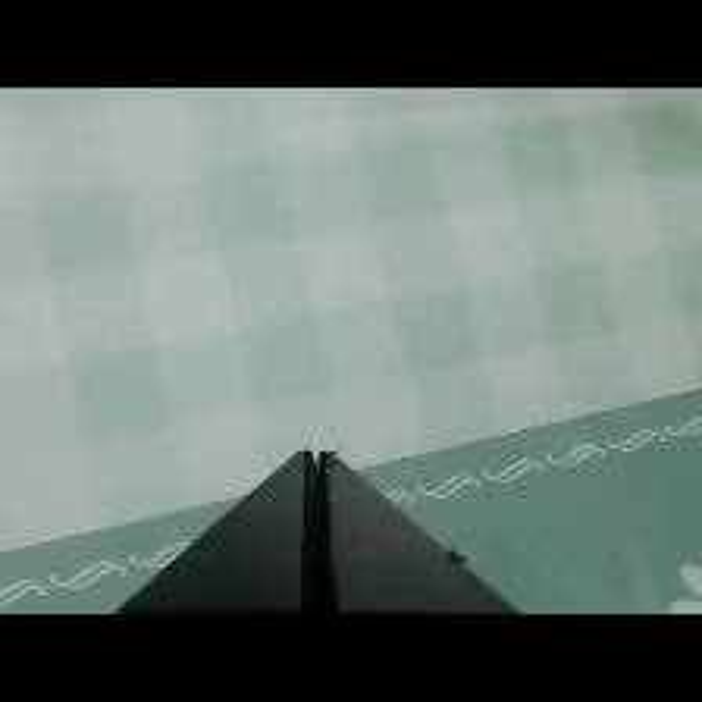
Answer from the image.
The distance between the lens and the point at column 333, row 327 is 37.1cm.
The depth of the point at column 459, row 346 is 38.3cm.
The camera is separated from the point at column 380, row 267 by 37.9cm.
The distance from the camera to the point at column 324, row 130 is 38.2cm.
